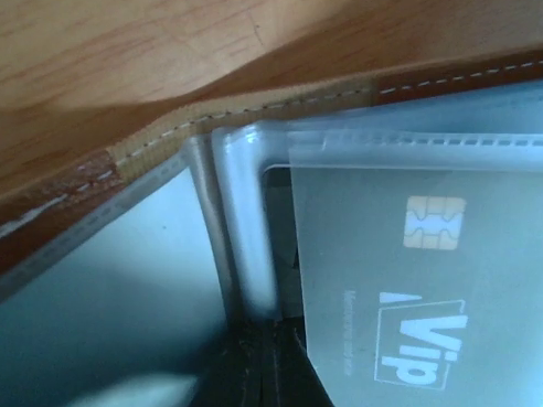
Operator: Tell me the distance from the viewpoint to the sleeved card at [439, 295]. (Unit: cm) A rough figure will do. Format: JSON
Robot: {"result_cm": 8}
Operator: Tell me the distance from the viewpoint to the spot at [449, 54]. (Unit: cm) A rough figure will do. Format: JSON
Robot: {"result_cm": 9}
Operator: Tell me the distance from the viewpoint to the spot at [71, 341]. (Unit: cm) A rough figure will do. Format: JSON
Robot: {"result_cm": 6}
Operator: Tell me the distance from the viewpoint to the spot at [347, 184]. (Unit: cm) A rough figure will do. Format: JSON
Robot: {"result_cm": 7}
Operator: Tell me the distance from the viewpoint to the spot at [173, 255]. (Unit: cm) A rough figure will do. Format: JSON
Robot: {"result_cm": 7}
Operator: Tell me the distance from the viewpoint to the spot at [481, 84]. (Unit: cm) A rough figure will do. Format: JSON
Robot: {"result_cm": 7}
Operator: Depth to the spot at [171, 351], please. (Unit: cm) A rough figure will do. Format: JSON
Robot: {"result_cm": 8}
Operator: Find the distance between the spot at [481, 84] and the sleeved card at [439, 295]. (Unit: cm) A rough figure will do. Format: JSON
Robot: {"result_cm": 4}
